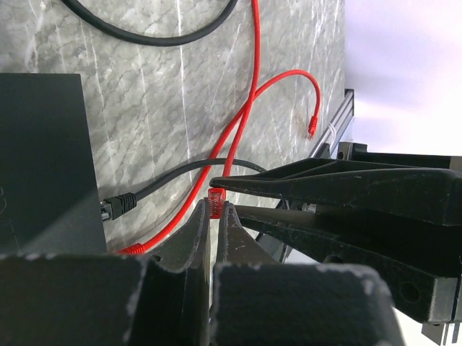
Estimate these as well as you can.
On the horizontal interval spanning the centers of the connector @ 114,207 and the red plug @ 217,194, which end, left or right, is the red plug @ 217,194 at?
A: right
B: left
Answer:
A: right
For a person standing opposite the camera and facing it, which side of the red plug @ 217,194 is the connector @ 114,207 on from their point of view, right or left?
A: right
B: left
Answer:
A: right
